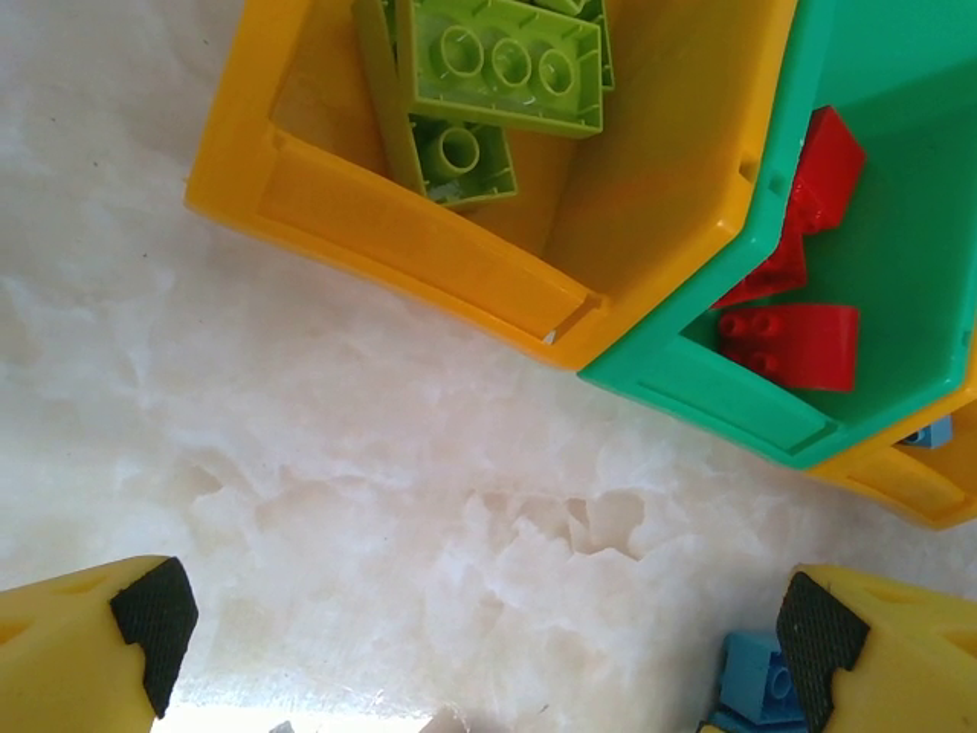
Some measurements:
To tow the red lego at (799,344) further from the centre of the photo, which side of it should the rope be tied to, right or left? right
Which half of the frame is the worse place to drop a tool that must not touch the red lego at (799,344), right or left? right
